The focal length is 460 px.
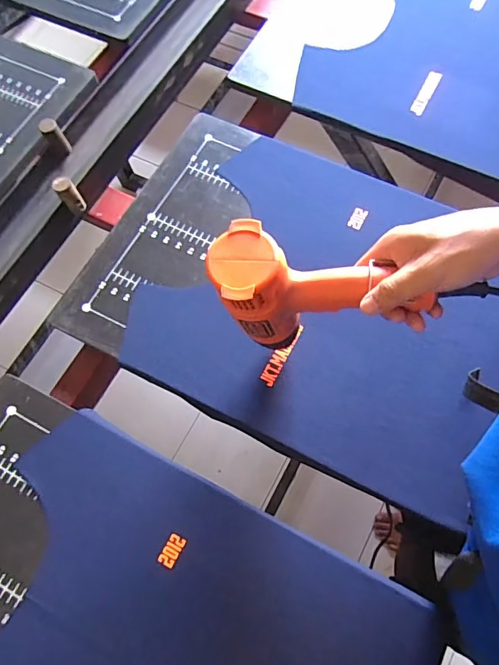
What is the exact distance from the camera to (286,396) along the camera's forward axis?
1.840 ft

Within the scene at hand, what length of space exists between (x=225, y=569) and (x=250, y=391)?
202 millimetres

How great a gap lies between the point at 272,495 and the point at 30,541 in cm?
91.9

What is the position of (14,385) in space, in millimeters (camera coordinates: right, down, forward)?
(-294, 70, 600)

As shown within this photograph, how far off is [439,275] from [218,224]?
0.39 metres

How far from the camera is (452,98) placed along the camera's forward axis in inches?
28.75

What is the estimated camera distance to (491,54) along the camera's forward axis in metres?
0.77

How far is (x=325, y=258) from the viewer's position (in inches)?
25.96

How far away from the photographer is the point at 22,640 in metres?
0.48

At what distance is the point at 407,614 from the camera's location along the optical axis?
453 millimetres

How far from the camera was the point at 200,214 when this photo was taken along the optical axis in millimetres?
674

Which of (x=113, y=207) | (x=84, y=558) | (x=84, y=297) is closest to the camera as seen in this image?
(x=84, y=558)

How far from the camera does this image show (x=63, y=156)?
2.371ft

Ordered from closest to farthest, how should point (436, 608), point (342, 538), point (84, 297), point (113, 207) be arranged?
1. point (436, 608)
2. point (84, 297)
3. point (113, 207)
4. point (342, 538)

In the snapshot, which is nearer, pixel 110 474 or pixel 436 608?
pixel 436 608

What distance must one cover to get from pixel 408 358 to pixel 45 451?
1.511 ft

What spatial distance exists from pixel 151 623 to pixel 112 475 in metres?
0.16

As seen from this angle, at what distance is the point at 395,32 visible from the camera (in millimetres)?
793

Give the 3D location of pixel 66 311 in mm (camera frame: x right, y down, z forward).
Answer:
(-242, -25, 637)

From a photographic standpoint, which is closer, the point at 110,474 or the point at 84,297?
the point at 110,474

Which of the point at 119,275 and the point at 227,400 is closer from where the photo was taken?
the point at 227,400

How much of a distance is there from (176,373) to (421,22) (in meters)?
0.74

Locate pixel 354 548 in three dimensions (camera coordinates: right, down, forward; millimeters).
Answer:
(304, 626, 1267)
